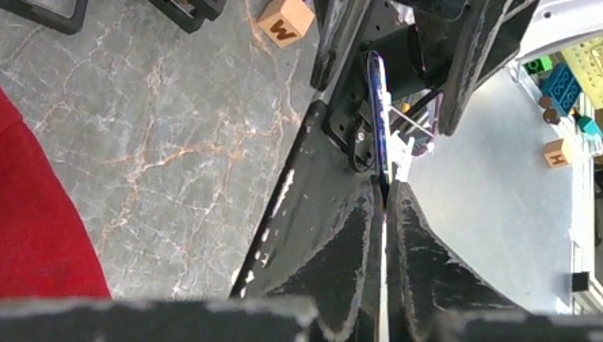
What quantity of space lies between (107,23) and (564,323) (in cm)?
40.0

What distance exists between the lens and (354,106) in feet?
1.763

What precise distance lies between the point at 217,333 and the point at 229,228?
0.394 meters

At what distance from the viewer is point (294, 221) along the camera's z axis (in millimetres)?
467

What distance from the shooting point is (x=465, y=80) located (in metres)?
0.164

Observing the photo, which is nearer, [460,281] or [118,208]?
[460,281]

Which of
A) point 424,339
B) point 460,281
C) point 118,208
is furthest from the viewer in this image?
point 118,208

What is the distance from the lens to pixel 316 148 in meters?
0.502

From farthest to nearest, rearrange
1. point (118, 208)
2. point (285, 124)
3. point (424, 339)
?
point (285, 124), point (118, 208), point (424, 339)

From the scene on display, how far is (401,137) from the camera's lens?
59.7 centimetres

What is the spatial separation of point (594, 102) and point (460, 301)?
1.043m

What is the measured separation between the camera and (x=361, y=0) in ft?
0.574

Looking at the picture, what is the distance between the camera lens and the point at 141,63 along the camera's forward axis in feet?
1.322

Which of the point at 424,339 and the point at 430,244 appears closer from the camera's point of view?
the point at 424,339

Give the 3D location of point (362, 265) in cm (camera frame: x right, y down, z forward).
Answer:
(0.9, 1.4, 9.0)

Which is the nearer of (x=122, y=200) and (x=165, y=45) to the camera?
(x=122, y=200)

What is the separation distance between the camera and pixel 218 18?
0.458 m

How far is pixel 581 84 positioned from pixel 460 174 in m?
0.442

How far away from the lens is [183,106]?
0.420 metres

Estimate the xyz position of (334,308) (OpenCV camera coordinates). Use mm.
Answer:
(4, 17, 73)

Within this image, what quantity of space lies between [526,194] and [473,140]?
13.7 cm

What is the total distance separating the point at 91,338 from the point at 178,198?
1.220 ft

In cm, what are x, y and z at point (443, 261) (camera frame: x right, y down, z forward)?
(2.2, 1.4, 9.0)
